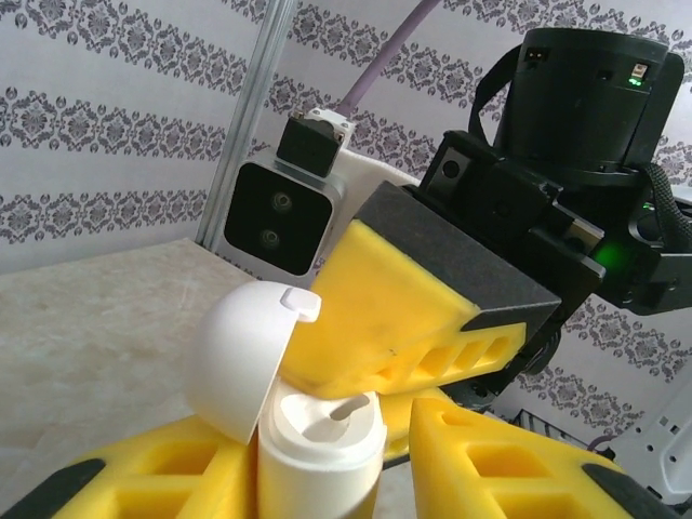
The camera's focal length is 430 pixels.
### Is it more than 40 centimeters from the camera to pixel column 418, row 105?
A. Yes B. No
A

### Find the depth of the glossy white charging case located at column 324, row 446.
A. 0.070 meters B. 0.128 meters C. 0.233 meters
A

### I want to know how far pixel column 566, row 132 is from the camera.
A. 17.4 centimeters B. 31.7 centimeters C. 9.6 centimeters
A

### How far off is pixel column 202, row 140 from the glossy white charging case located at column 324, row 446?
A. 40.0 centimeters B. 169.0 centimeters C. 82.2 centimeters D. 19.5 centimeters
C

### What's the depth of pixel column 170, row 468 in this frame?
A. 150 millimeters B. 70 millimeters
B

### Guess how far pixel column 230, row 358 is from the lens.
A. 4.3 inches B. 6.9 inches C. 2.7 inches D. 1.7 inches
C

